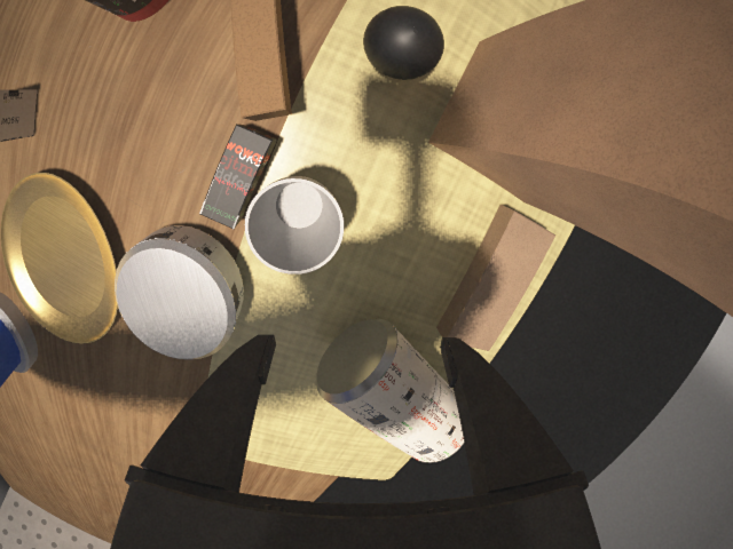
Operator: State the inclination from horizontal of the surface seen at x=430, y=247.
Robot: 0°.
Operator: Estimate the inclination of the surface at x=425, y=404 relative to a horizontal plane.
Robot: 36°.
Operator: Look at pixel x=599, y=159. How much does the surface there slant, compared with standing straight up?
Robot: 0°.
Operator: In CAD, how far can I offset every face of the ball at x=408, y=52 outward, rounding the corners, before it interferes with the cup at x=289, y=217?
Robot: 6.8 cm.
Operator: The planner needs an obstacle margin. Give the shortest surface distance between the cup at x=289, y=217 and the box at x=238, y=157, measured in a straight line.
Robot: 0.9 cm.
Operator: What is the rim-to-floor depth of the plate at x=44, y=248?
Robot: 1.0 cm.
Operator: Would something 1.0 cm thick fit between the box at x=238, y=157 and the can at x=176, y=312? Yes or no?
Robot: Yes.
